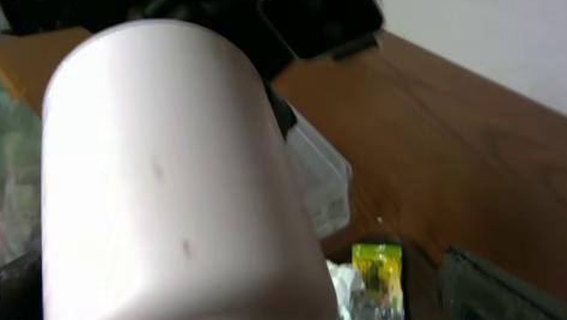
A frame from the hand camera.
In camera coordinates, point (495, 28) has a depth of 63.7 centimetres.
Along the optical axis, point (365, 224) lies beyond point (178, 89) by 44.4 centimetres.
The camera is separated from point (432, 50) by 80.5 centimetres.
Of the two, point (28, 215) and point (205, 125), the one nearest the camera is point (205, 125).
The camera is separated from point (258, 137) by 9.4 centimetres.
